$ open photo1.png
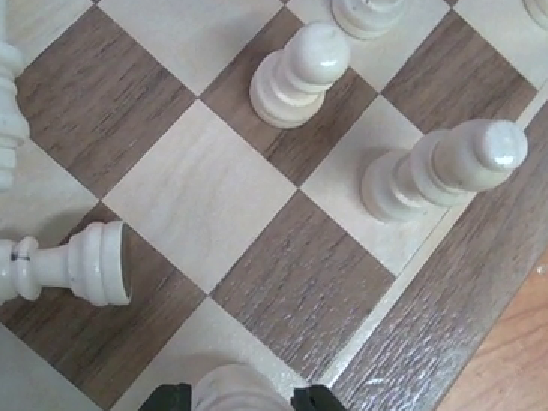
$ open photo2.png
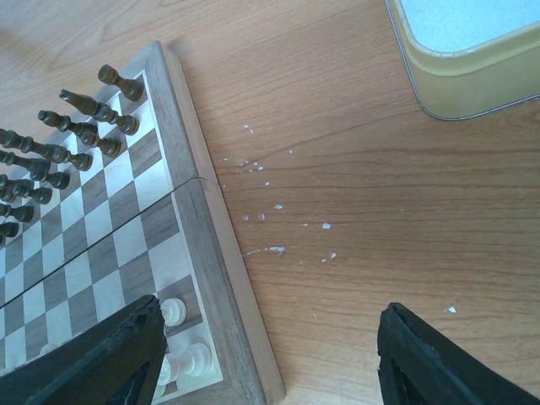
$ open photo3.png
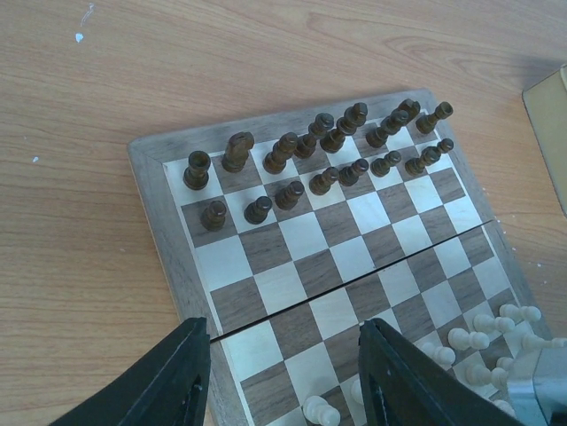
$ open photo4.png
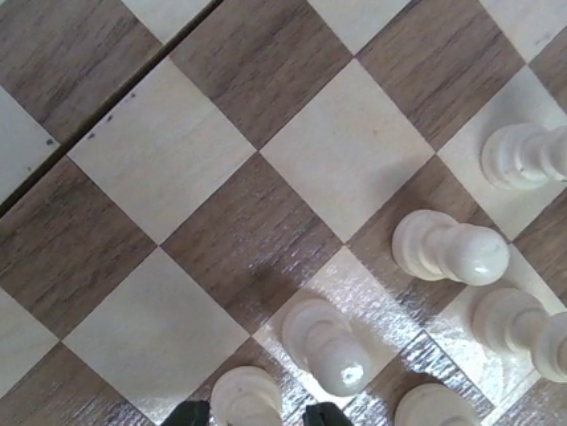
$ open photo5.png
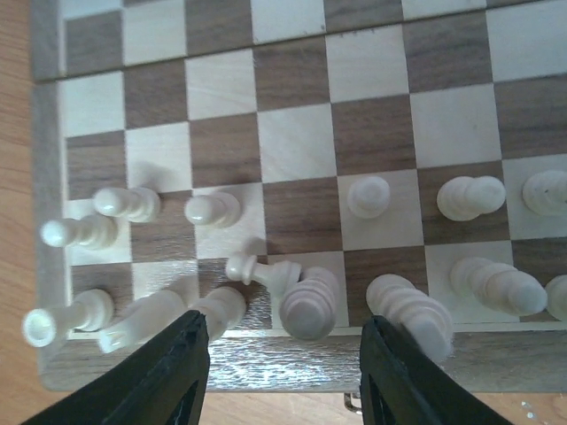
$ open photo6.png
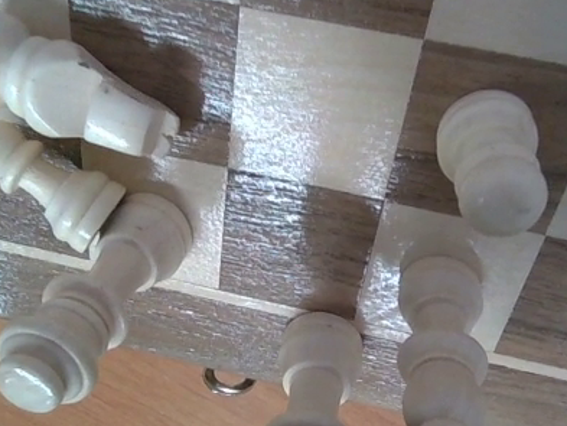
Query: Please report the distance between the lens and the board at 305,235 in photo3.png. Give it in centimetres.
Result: 25.4 centimetres
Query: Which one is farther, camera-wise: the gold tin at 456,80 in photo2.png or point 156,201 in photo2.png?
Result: point 156,201 in photo2.png
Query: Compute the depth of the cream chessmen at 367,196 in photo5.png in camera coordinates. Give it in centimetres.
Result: 11.0 centimetres
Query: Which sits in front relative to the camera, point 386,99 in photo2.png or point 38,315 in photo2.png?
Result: point 386,99 in photo2.png
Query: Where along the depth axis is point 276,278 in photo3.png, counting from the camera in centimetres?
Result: 23.7 centimetres
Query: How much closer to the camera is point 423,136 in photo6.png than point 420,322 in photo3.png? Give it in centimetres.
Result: 16.4 centimetres
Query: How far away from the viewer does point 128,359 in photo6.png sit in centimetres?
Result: 17.8 centimetres
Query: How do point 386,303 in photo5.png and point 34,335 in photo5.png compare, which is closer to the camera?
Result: point 386,303 in photo5.png
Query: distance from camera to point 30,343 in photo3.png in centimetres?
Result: 20.4 centimetres
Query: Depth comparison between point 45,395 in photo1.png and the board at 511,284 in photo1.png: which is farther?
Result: the board at 511,284 in photo1.png
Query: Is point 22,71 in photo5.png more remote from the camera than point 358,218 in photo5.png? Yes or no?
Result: yes
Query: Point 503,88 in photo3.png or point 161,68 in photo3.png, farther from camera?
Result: point 503,88 in photo3.png
